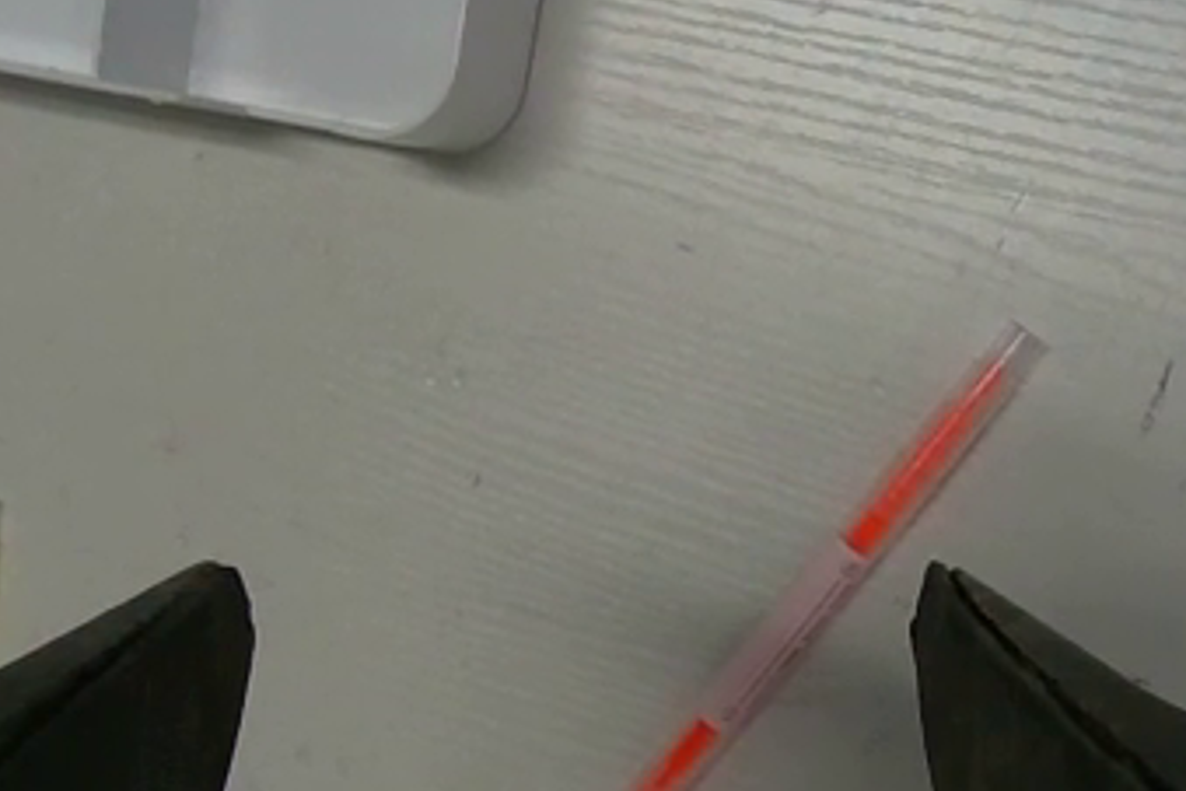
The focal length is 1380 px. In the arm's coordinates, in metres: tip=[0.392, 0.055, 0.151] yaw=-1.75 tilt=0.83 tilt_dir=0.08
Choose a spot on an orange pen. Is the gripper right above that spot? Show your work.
Orange pen: at (841, 575)
Going straight down, the gripper lands at: (795, 472)
Offset right in the image: about 0.010 m
Offset up in the image: about -0.021 m
Image right, in the arm's axes = (cos(yaw), sin(yaw)) = (cos(-1.75), sin(-1.75)) = (-0.178, -0.984)
Image up, in the arm's axes = (-sin(yaw), cos(yaw)) = (0.984, -0.178)
Move = offset right * image right + offset up * image up = 0.010 * (-0.178, -0.984) + (-0.021) * (0.984, -0.178) = (-0.022, -0.006) m
New position = tip + move = (0.392, 0.055) + (-0.022, -0.006) = (0.370, 0.049) m
Distance to move = sqrt((-0.022)^2 + (-0.006)^2) = 0.023 m
Lined up (within 0.02 m)? 0.023 >= 0.02, so no
